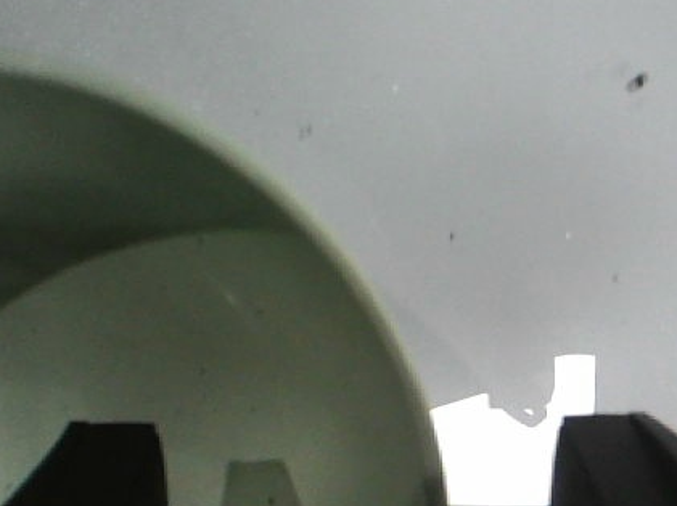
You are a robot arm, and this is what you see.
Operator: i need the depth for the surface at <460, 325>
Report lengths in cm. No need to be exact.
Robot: ~17 cm
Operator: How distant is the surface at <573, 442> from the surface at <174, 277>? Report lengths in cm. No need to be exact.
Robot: ~9 cm
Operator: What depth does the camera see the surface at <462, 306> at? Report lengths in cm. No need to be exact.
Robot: ~17 cm
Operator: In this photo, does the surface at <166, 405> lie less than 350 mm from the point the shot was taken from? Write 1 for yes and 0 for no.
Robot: 1
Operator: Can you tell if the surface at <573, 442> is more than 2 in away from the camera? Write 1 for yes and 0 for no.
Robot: 1
